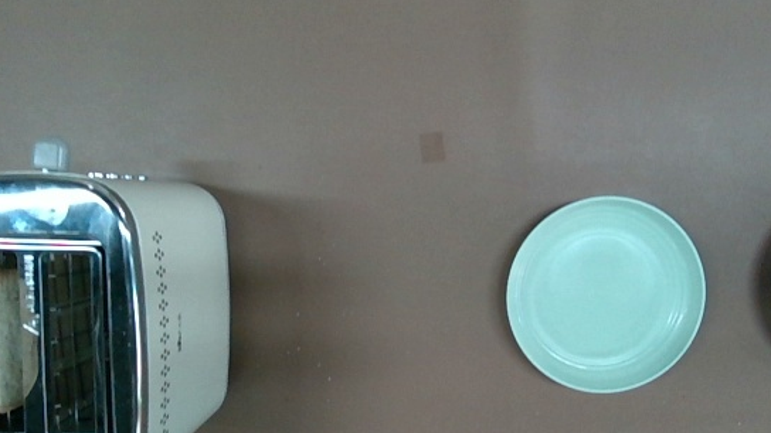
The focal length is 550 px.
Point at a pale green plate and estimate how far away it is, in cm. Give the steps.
Location: (604, 290)
Opposite edges: (508, 294), (705, 294)
Size in pixels = 705 - 508 = 197 px
Actual size: about 19.8 cm
Distance = focal length * actual size / size in pixels = 550 * 19.8 / 197 = 55.3 cm
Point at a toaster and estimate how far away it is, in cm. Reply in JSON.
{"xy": [107, 265], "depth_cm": 38.6}
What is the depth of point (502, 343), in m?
0.575
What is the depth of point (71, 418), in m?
0.406
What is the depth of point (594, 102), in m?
0.553
